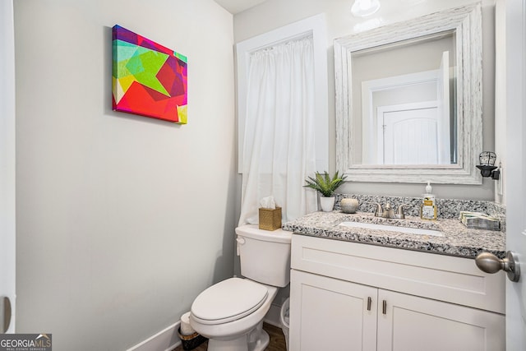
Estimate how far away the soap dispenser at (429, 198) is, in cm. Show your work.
Edge pixels: (428, 181), (428, 219)
True span ≈ 21.0 cm
Apparent span = 219 - 181 = 38 px
Focal length ≈ 260 px
Distance from the camera = focal length · true span / apparent span = 260 · 21.0 / 38 = 143.7 cm
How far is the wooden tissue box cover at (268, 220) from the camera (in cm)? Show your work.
Edge pixels: (270, 208), (270, 231)
True span ≈ 15.3 cm
Apparent span = 231 - 208 = 23 px
Distance from the camera = focal length · true span / apparent span = 260 · 15.3 / 23 = 173.0 cm
